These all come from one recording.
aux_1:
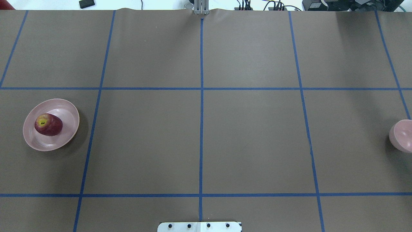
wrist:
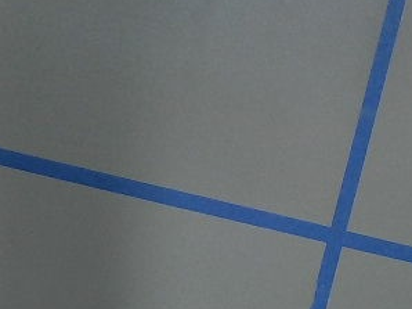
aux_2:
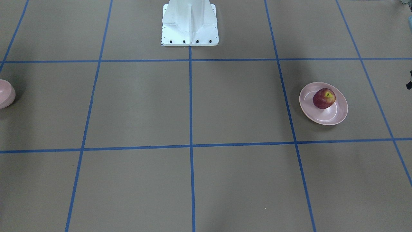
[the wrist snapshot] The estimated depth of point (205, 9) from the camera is 16 in.
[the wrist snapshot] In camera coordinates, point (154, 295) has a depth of 15 in.
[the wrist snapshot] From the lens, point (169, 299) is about 15 in away.
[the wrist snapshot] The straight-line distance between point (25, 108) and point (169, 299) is 6 in.
